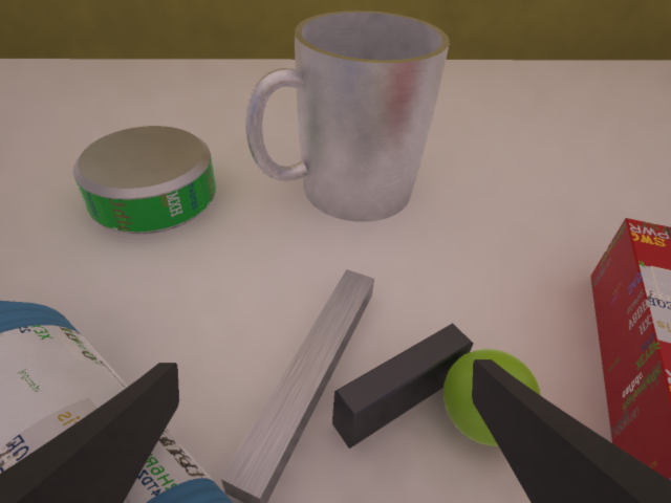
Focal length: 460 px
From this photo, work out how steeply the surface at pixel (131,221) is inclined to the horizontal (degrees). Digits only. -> 90
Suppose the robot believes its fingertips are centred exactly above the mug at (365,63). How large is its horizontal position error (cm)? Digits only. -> 19.8
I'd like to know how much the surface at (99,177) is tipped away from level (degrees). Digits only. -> 0
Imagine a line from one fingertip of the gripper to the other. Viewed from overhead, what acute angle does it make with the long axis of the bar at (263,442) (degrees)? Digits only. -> 65
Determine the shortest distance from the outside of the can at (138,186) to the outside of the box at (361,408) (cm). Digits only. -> 16.3
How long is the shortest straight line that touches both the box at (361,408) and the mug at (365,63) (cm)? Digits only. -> 11.0
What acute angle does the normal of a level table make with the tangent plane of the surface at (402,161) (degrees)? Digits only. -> 3
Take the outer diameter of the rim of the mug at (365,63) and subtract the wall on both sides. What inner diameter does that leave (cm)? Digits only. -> 8.1
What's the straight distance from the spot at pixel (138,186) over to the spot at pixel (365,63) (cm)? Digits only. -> 14.9
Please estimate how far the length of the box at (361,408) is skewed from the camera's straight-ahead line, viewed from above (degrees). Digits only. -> 54
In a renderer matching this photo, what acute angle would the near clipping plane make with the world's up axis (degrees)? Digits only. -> 43
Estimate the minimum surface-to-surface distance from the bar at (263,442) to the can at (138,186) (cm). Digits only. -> 11.2
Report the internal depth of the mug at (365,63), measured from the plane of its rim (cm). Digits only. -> 10.6
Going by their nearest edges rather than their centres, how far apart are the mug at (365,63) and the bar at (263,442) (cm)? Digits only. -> 5.9
